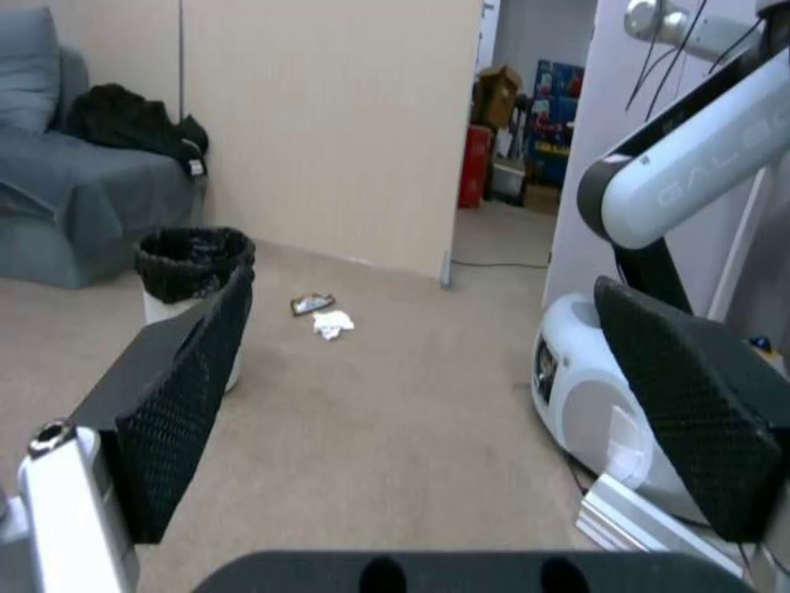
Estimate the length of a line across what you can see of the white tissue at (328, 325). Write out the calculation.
Real span ~ 14.0 cm
Opposite edges: (313, 327), (353, 323)
Span in pixels = sqrt((353 - 313)**2 + (327 - 323)**2) = 40 px
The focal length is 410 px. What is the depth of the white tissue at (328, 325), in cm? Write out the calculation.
Distance = focal length * real span / span in pixels = 410 * 14.0 / 40 = 143.5 cm
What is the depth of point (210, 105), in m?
1.860
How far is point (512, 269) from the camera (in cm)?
233.6
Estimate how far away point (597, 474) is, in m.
0.874
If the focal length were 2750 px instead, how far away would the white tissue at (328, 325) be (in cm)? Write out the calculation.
Distance = focal length * real span / span in pixels = 2750 * 14.0 / 40 = 962.5 cm
